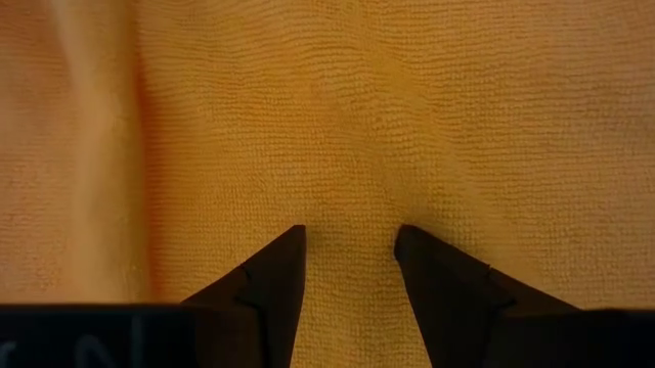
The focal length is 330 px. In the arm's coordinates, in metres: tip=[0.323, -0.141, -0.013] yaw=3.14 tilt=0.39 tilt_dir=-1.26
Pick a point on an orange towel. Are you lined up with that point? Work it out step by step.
Orange towel: pixel (348, 153)
Going straight down, the gripper lands at: (360, 244)
Gap right in the picture ≈ -0.003 m
Gap up in the picture ≈ 0.029 m
Picture right, in the arm's axes = (cos(yaw), sin(yaw)) = (cos(3.14), sin(3.14)) = (-1.000, 0.002)
Picture up, in the arm's axes = (-sin(yaw), cos(yaw)) = (-0.002, -1.000)
Move = gap right × picture right + gap up × picture up = -0.003 × (-1.000, 0.002) + 0.029 × (-0.002, -1.000) = (0.003, -0.029) m
Goal = tip + move = (0.323, -0.141) + (0.003, -0.029) = (0.326, -0.170) m
Length of the move = √(0.003² + (-0.029)²) = 0.029 m
Lined up (within 0.02 m)? 0.029 ≥ 0.02, so no
